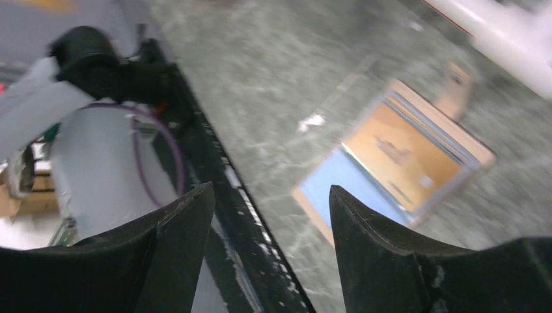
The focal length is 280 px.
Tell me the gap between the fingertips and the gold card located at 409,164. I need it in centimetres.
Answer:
14.5
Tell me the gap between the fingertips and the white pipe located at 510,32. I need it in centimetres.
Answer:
19.2
